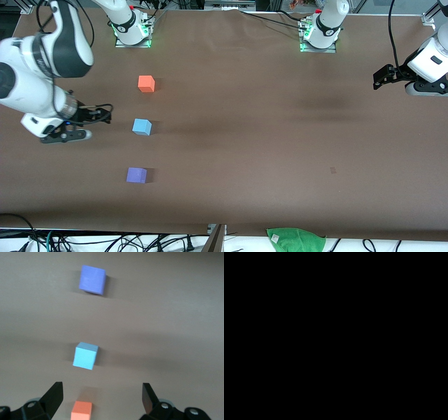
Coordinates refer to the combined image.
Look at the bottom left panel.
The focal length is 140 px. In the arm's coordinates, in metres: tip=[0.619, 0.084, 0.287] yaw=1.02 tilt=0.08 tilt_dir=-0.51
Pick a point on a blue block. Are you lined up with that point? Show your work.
Blue block: at (85, 355)
Where the gripper would land: (108, 337)
Error right in the picture ≈ -0.067 m
Error up in the picture ≈ -0.042 m
Picture right, in the arm's axes = (cos(yaw), sin(yaw)) = (cos(1.02), sin(1.02)) = (0.523, 0.852)
Picture up, in the arm's axes = (-sin(yaw), cos(yaw)) = (-0.852, 0.523)
Move = error right × picture right + error up × picture up = -0.067 × (0.523, 0.852) + (-0.042) × (-0.852, 0.523) = (0.001, -0.079) m
New position = tip + move = (0.619, 0.084) + (0.001, -0.079) = (0.620, 0.005) m
Distance to move = √(0.001² + (-0.079)²) = 0.079 m
Lined up (within 0.02 m)? 0.079 ≥ 0.02, so no
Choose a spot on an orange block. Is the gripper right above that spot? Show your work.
Orange block: at (81, 411)
Where the gripper would land: (108, 337)
Error right in the picture ≈ -0.095 m
Error up in the picture ≈ -0.248 m
Picture right, in the arm's axes = (cos(yaw), sin(yaw)) = (cos(1.02), sin(1.02)) = (0.523, 0.852)
Picture up, in the arm's axes = (-sin(yaw), cos(yaw)) = (-0.852, 0.523)
Move = error right × picture right + error up × picture up = -0.095 × (0.523, 0.852) + (-0.248) × (-0.852, 0.523) = (0.162, -0.211) m
New position = tip + move = (0.619, 0.084) + (0.162, -0.211) = (0.781, -0.127) m
Distance to move = √(0.162² + (-0.211)²) = 0.266 m
Lined up (within 0.02 m)? 0.266 ≥ 0.02, so no
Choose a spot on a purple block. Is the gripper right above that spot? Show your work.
Purple block: at (92, 279)
Where the gripper would land: (108, 337)
Error right in the picture ≈ -0.039 m
Error up in the picture ≈ 0.172 m
Picture right, in the arm's axes = (cos(yaw), sin(yaw)) = (cos(1.02), sin(1.02)) = (0.523, 0.852)
Picture up, in the arm's axes = (-sin(yaw), cos(yaw)) = (-0.852, 0.523)
Move = error right × picture right + error up × picture up = -0.039 × (0.523, 0.852) + 0.172 × (-0.852, 0.523) = (-0.167, 0.057) m
New position = tip + move = (0.619, 0.084) + (-0.167, 0.057) = (0.452, 0.141) m
Distance to move = √((-0.167)² + 0.057²) = 0.176 m
Lined up (within 0.02 m)? 0.176 ≥ 0.02, so no
